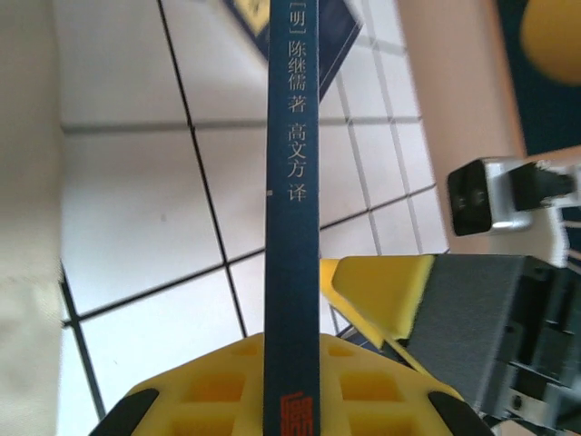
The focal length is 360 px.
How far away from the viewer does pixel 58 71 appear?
0.643ft

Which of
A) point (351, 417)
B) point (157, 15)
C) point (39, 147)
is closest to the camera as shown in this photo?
point (351, 417)

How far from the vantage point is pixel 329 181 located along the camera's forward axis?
35.6cm

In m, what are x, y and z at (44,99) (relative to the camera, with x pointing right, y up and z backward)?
(-0.130, 0.064, -0.189)

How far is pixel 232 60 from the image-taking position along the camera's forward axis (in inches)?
11.29

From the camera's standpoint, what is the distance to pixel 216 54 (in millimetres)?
275

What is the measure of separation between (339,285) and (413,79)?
485 millimetres

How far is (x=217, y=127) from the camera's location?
26.8cm

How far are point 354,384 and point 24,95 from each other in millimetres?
211

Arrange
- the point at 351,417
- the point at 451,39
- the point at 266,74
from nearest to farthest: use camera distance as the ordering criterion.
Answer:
the point at 351,417 → the point at 266,74 → the point at 451,39

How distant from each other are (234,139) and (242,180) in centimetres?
3.2

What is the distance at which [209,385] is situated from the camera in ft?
0.24

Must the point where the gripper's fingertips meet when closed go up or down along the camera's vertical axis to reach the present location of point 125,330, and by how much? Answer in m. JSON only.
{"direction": "down", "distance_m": 0.029}

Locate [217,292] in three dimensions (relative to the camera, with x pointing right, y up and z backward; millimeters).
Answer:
(-50, -51, -250)

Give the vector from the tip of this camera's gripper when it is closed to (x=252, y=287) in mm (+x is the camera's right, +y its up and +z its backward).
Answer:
(-29, -17, -178)

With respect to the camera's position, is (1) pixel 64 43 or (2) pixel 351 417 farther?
(1) pixel 64 43

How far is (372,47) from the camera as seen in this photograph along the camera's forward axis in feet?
1.50

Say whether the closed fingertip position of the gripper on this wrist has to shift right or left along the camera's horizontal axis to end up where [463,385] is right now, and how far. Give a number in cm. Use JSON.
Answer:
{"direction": "right", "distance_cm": 6.2}

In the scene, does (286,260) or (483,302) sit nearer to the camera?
(286,260)

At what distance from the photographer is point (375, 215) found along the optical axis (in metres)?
0.41

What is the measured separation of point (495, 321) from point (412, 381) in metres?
0.09

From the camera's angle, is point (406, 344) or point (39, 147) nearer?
point (406, 344)

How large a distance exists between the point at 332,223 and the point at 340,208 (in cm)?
2.2

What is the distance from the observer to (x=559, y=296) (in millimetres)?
145

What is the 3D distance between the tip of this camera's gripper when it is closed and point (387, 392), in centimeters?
2.9

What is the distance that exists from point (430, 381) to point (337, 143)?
32.6cm

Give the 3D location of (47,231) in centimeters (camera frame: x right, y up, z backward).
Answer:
(-12.2, -0.6, -18.1)
